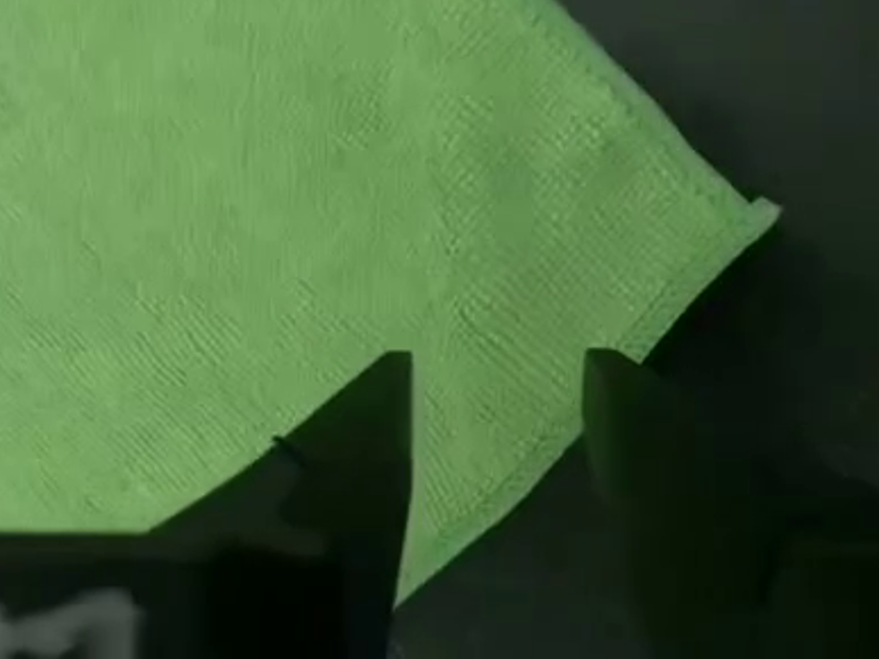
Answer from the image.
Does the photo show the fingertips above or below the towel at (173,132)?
Below.
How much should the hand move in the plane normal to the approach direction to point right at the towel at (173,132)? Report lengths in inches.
2.6 inches to the left, then 1.0 inches up.
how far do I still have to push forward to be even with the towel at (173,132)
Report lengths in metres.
Roughly 0.062 metres.
